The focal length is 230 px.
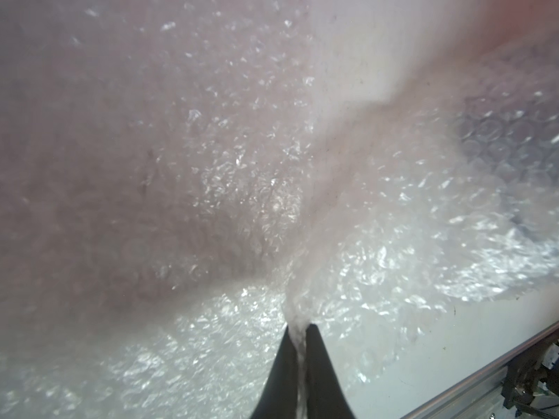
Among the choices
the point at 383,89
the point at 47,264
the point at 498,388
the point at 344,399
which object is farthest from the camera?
the point at 498,388

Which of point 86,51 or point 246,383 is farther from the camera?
point 246,383

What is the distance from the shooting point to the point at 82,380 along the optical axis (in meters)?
0.104

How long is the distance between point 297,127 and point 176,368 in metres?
0.122

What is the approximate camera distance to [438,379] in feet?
0.723

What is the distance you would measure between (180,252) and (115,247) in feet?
0.075

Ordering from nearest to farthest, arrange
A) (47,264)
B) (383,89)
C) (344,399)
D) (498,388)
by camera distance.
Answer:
(344,399), (47,264), (383,89), (498,388)

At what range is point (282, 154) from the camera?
0.109m

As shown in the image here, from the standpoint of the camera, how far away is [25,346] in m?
0.095

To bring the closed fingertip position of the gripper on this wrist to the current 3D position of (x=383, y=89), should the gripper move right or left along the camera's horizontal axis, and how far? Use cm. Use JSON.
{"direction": "right", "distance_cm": 4.6}

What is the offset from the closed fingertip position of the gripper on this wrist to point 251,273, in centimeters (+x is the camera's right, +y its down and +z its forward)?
(-2.2, -1.9, 2.4)

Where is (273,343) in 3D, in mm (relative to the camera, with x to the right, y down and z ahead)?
(-3, 71, 135)

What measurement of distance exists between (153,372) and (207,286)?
1.74 inches

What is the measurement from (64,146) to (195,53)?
0.053 metres

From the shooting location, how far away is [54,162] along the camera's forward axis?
84 millimetres

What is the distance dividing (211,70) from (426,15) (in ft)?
0.377

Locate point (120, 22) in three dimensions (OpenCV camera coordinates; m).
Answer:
(-0.051, -0.057, 0.080)

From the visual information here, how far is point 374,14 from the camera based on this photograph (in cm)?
10.6

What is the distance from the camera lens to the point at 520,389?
28.2 centimetres

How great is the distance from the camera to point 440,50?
0.400 feet

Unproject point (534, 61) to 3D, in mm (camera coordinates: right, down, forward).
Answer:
(105, -57, 86)

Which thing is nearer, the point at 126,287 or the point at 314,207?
the point at 126,287

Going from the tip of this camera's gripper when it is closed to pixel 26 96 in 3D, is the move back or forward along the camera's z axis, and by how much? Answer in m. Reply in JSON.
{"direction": "back", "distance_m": 0.018}

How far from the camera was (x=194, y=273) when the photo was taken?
11.0cm

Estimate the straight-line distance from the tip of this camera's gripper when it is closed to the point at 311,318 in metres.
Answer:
0.036

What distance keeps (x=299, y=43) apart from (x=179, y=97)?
2.12 inches

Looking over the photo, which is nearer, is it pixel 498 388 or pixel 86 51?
pixel 86 51
